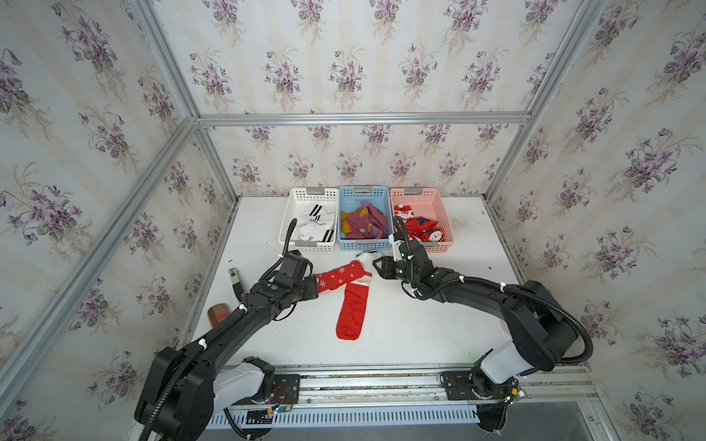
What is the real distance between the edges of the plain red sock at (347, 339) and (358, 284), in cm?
18.6
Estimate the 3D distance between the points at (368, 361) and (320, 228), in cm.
49.6
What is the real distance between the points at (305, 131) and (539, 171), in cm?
86.8
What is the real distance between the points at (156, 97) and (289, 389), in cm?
91.2
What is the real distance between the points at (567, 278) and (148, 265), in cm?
125.9
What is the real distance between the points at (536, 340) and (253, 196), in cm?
114.4
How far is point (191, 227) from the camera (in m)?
0.955
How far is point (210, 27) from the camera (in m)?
0.762
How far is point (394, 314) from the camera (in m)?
0.884
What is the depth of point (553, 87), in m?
0.865
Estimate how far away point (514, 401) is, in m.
0.700
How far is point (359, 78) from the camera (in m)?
0.896
